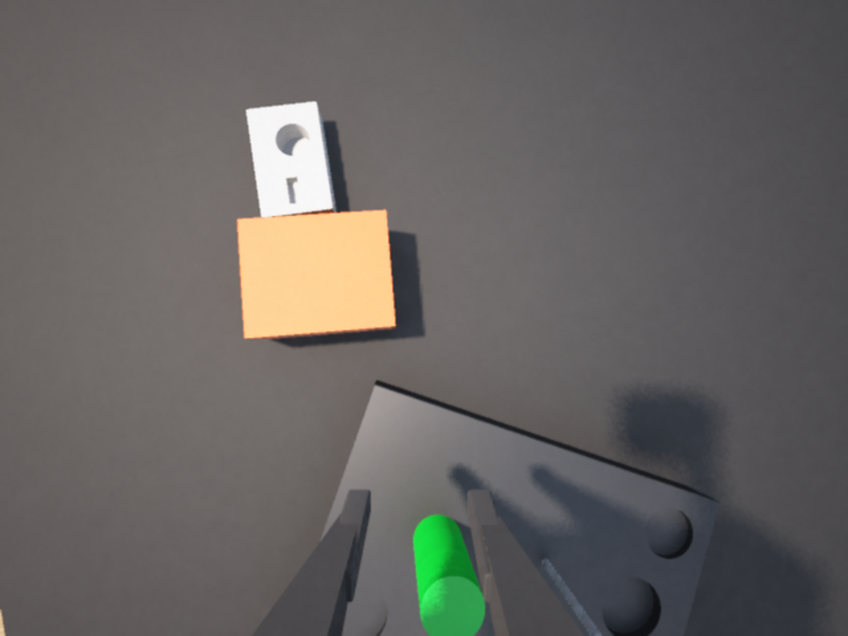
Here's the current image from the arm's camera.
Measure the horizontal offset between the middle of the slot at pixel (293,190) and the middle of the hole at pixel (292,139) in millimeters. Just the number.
30
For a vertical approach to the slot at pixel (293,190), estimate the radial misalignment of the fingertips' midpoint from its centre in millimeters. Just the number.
154
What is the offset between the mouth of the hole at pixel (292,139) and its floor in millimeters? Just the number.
17
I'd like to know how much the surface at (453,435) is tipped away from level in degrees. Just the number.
0
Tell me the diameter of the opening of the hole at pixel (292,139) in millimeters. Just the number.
20
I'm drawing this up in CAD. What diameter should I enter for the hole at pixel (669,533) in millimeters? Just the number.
28
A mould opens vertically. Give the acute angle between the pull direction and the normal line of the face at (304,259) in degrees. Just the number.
0
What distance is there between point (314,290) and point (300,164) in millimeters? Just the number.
78
